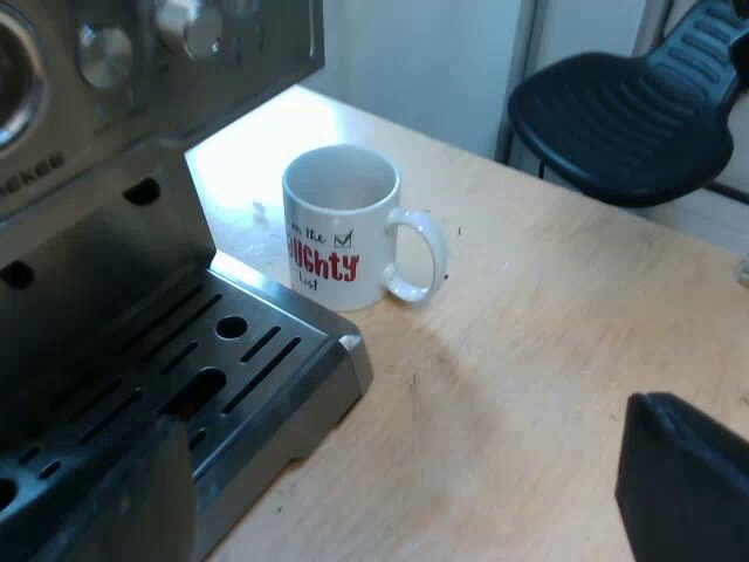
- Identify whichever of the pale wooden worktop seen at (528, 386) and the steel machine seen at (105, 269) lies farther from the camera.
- the pale wooden worktop
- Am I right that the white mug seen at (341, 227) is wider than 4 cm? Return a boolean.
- True
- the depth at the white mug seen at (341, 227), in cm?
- Close to 45.9 cm.
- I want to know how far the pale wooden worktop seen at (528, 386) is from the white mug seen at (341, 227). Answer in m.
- Roughly 0.164 m in a straight line.
